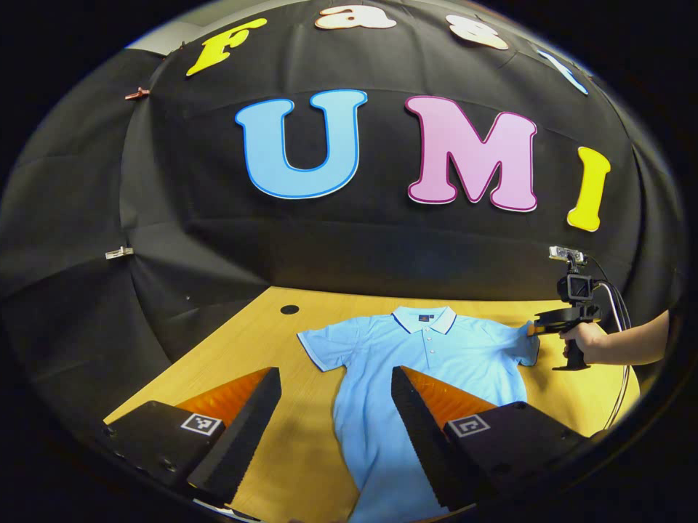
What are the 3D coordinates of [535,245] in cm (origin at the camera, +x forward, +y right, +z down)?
(48.8, 51.5, -5.1)

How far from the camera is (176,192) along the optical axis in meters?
0.55

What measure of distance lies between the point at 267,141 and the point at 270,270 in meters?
0.42

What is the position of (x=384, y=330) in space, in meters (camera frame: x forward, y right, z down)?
(0.513, 0.083, 0.182)

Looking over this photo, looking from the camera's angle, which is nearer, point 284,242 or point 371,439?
point 371,439

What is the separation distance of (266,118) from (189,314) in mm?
729

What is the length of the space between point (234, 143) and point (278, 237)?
0.33 meters

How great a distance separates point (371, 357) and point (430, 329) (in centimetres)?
16.4

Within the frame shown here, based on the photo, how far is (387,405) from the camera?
29.9 centimetres

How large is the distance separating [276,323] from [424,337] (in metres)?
0.36

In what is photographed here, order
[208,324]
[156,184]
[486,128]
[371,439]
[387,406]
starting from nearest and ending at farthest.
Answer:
[371,439]
[387,406]
[486,128]
[156,184]
[208,324]

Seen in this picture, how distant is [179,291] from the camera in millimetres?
612

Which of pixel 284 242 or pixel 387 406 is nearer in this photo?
pixel 387 406

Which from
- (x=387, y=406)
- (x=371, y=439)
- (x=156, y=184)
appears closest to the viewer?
(x=371, y=439)

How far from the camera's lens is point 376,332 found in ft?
1.68

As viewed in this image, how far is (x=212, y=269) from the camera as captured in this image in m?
0.66

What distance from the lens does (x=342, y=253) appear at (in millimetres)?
611

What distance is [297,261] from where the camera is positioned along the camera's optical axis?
0.65 meters

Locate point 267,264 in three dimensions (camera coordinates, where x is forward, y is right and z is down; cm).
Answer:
(66.7, -24.3, 0.8)

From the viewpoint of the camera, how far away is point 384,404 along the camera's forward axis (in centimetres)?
30.3

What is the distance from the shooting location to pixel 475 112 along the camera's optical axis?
37.8 cm

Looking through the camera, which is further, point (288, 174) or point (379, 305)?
point (379, 305)

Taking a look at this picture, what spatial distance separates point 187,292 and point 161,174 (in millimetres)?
464
